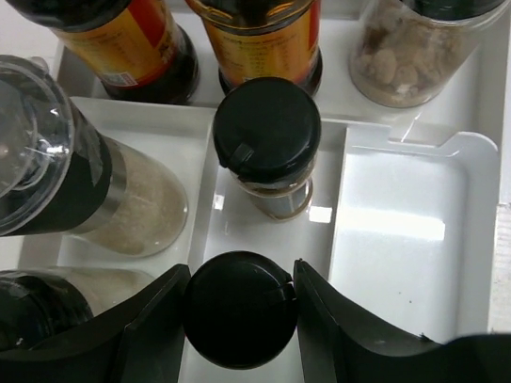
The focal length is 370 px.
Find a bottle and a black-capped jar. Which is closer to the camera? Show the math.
Bottle: pixel (127, 37), depth ~ 18.0 cm
Black-capped jar: pixel (267, 121), depth ~ 12.8 cm
Comparison: 12.8 < 18.0
Closer to the camera: black-capped jar
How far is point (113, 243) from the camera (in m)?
0.191
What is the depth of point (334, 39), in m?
0.252
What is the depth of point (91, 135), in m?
0.133
